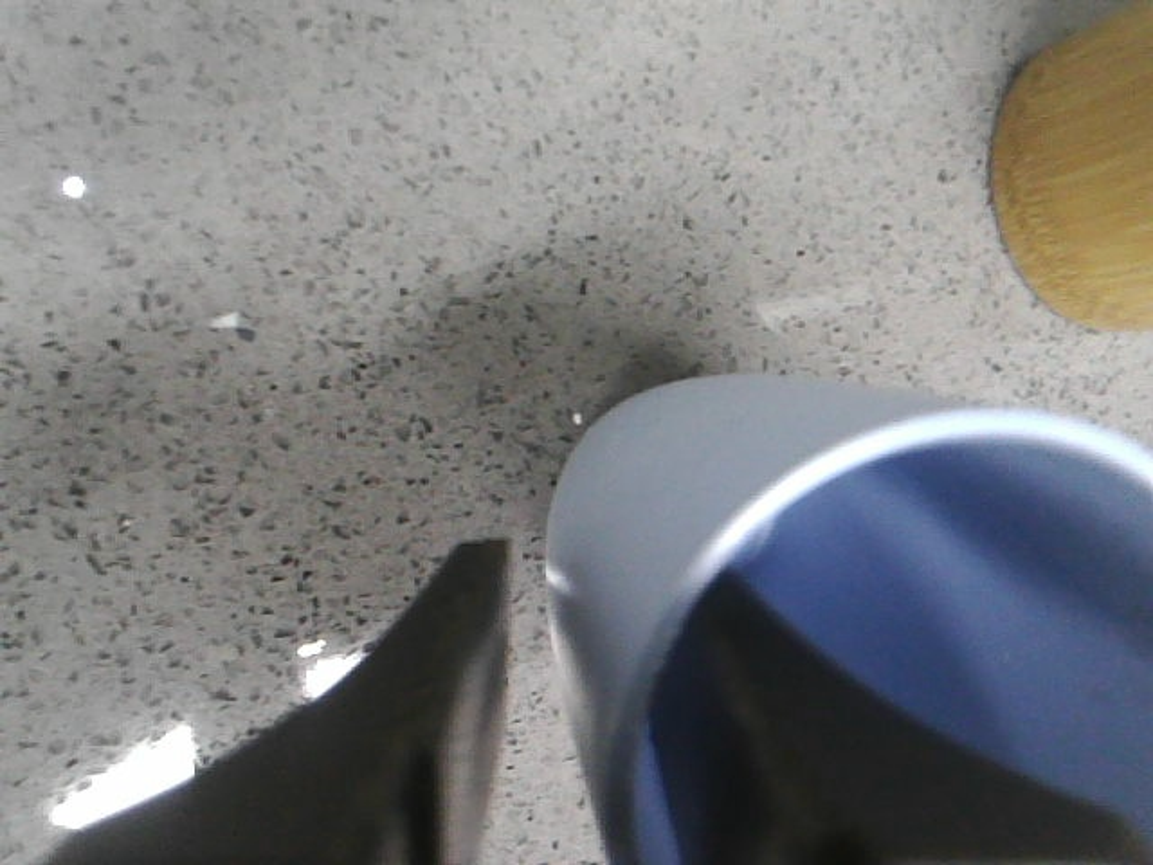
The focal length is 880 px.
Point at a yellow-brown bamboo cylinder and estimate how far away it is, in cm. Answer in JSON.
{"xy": [1074, 125], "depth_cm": 20.3}
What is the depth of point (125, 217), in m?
0.166
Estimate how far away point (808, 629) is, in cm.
17.0
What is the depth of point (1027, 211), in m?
0.216
